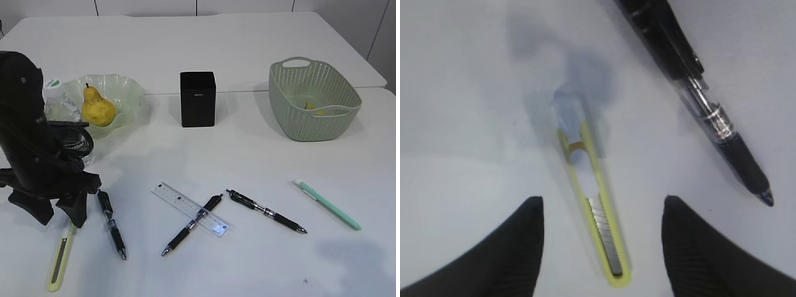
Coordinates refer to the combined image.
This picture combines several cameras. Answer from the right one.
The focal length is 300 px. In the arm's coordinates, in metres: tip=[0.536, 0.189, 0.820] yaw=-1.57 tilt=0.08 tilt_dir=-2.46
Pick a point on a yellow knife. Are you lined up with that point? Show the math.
Yellow knife: at (591, 204)
Spot straight below the gripper: (599, 168)
Error right in the picture ≈ -0.004 m
Error up in the picture ≈ -0.024 m
Picture right, in the arm's axes = (cos(yaw), sin(yaw)) = (cos(-1.57), sin(-1.57)) = (0.001, -1.000)
Picture up, in the arm's axes = (-sin(yaw), cos(yaw)) = (1.000, 0.001)
Move = error right × picture right + error up × picture up = -0.004 × (0.001, -1.000) + (-0.024) × (1.000, 0.001) = (-0.024, 0.004) m
Target = tip + move = (0.536, 0.189) + (-0.024, 0.004) = (0.512, 0.193) m
Distance to move = √((-0.024)² + 0.004²) = 0.024 m
Lined up (within 0.02 m)? 0.024 ≥ 0.02, so no
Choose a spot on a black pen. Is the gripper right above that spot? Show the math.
Black pen: at (697, 99)
Spot straight below the gripper: (599, 168)
Error right in the picture ≈ 0.046 m
Error up in the picture ≈ 0.036 m
Picture right, in the arm's axes = (cos(yaw), sin(yaw)) = (cos(-1.57), sin(-1.57)) = (0.001, -1.000)
Picture up, in the arm's axes = (-sin(yaw), cos(yaw)) = (1.000, 0.001)
Move = error right × picture right + error up × picture up = 0.046 × (0.001, -1.000) + 0.036 × (1.000, 0.001) = (0.036, -0.046) m
Target = tip + move = (0.536, 0.189) + (0.036, -0.046) = (0.572, 0.143) m
Distance to move = √(0.036² + (-0.046)²) = 0.058 m
Lined up (within 0.02 m)? 0.058 ≥ 0.02, so no
